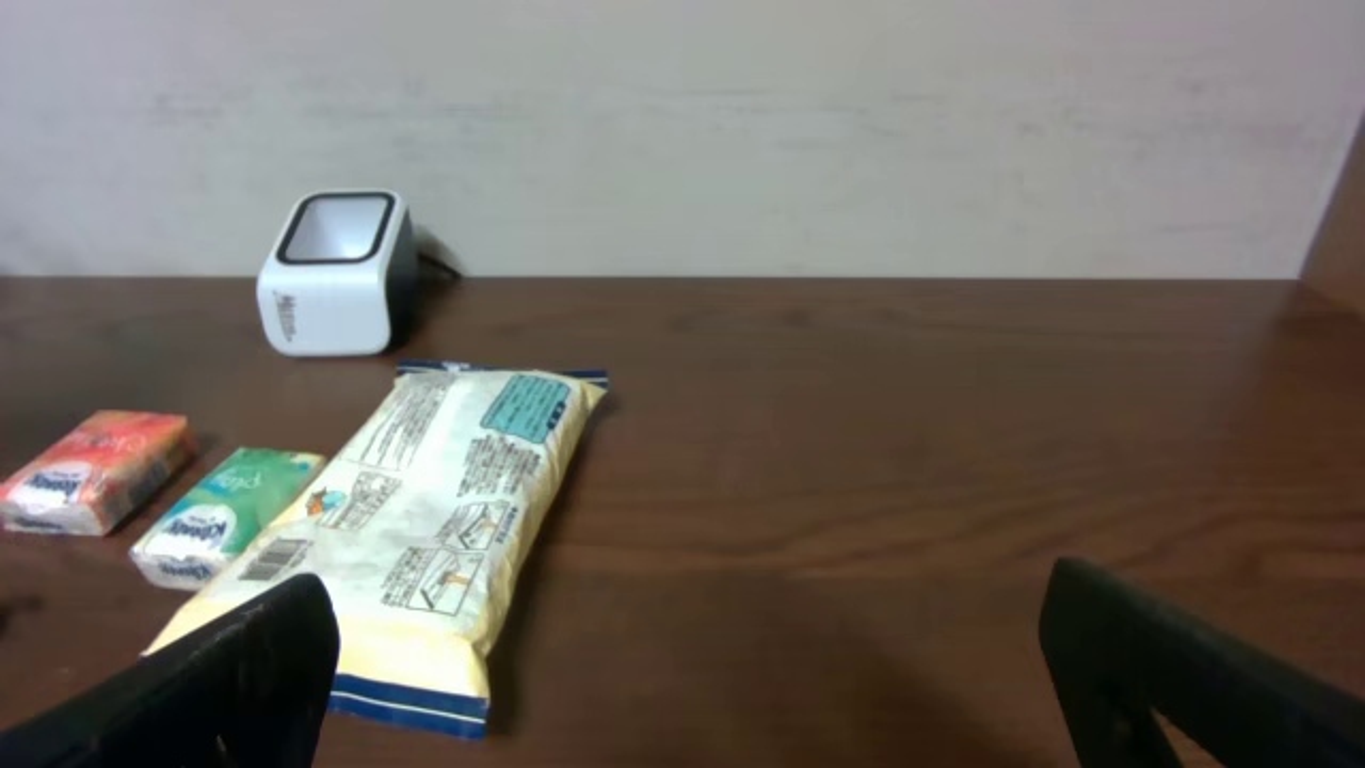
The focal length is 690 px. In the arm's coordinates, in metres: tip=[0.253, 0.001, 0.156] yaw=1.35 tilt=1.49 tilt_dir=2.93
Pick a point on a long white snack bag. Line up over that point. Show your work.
Long white snack bag: at (438, 523)
Going straight down, the gripper lands: below the image
Offset right in the image ~ -0.104 m
Offset up in the image ~ 0.158 m
Image right, in the arm's axes = (cos(yaw), sin(yaw)) = (cos(1.35), sin(1.35)) = (0.219, 0.976)
Image up, in the arm's axes = (-sin(yaw), cos(yaw)) = (-0.976, 0.219)
Move = offset right * image right + offset up * image up = -0.104 * (0.219, 0.976) + 0.158 * (-0.976, 0.219) = (-0.177, -0.067) m
Goal = tip + move = (0.253, 0.001) + (-0.177, -0.067) = (0.076, -0.066) m
Length of the move = sqrt((-0.177)**2 + (-0.067)**2) = 0.189 m
Already lined up (within 0.02 m)? 0.189 >= 0.02, so no
